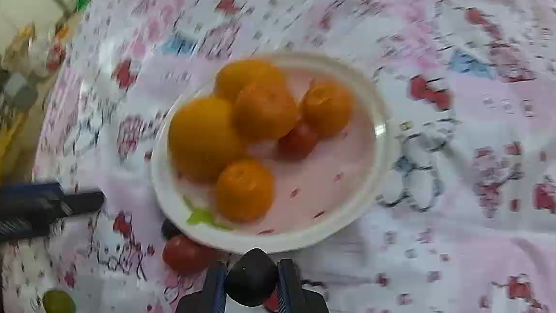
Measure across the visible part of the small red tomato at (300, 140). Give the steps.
True span ≈ 3.2 cm
Endpoints: (283, 158), (312, 129)
Span in pixels = sqrt((312 - 283)^2 + (158 - 129)^2) = 41 px
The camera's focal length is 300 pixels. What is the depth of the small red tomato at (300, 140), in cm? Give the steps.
Depth = focal length * true span / span in pixels = 300 * 3.2 / 41 = 23.4 cm
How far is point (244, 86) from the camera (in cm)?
22.2
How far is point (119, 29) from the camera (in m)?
0.355
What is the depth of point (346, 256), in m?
0.185
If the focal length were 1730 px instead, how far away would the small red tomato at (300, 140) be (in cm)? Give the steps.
Depth = focal length * true span / span in pixels = 1730 * 3.2 / 41 = 135.0 cm
